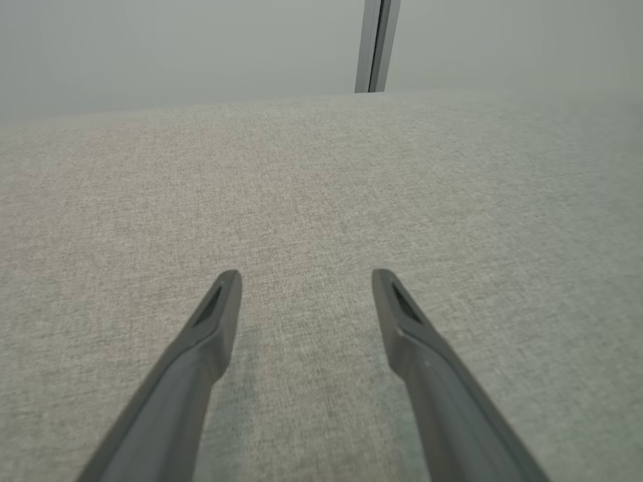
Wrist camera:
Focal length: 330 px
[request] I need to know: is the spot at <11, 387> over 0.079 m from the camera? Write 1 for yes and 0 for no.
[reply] 1
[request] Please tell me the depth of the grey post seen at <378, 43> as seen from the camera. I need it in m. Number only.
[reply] 0.575
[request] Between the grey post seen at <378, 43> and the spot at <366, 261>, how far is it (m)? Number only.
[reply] 0.561
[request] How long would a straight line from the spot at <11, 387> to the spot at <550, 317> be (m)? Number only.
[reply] 0.199
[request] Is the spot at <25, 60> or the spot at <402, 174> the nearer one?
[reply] spot at <402, 174>
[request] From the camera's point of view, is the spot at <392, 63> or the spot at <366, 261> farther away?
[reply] spot at <392, 63>
